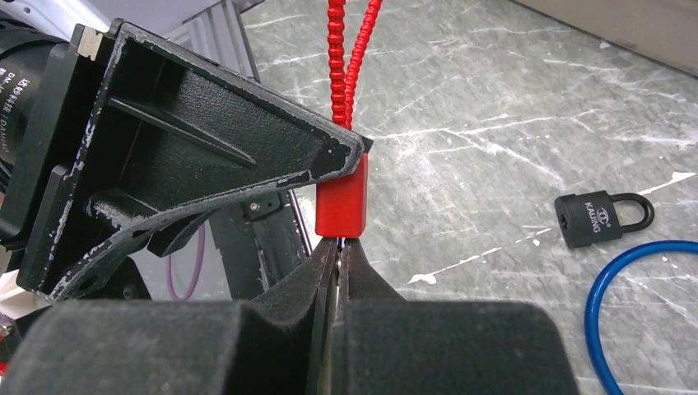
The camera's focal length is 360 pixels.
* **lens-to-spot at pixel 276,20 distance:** 58 centimeters
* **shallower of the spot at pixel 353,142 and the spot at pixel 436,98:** the spot at pixel 353,142
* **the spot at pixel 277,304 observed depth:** 8 centimeters
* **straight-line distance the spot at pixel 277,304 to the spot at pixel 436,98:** 44 centimeters
